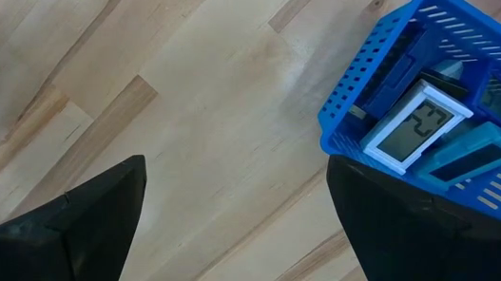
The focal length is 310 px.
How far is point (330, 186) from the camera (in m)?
0.106
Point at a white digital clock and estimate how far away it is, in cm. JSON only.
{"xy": [427, 113], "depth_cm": 20.5}
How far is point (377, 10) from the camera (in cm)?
22.9
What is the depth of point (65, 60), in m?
0.237
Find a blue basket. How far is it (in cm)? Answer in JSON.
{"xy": [471, 33], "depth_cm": 18.9}
